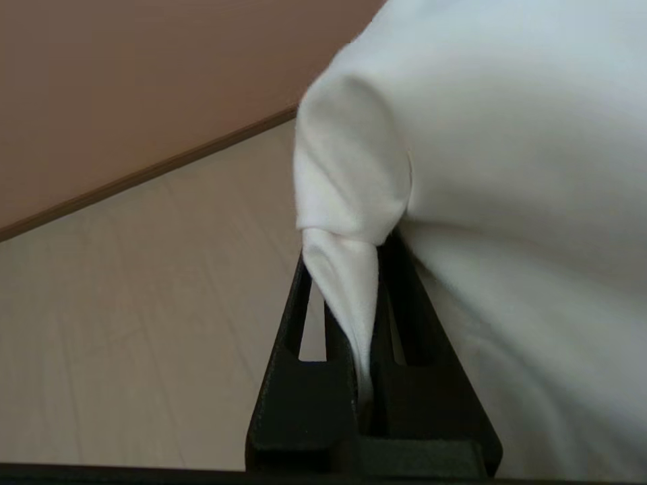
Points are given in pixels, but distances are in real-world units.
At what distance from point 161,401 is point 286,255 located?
47.7cm

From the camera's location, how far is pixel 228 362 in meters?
1.034

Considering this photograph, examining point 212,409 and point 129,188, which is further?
point 129,188

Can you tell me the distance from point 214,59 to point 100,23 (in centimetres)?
29.2

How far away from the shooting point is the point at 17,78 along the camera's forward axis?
100.4 centimetres

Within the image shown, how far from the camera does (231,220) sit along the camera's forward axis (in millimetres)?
1290

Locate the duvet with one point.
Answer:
(515,202)

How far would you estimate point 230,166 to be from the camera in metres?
1.427

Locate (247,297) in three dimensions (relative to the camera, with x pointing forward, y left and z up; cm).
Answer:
(113.0, 19.8, -14.2)

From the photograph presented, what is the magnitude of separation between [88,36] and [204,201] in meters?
0.525

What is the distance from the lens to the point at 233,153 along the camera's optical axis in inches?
57.47

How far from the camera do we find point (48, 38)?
97.6 cm

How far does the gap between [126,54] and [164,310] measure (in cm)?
65.9

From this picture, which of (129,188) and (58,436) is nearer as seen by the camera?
(58,436)

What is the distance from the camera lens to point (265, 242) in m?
1.227

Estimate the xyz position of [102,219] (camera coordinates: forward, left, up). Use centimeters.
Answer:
(134.2, 69.2, 7.2)

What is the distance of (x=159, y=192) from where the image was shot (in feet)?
4.564
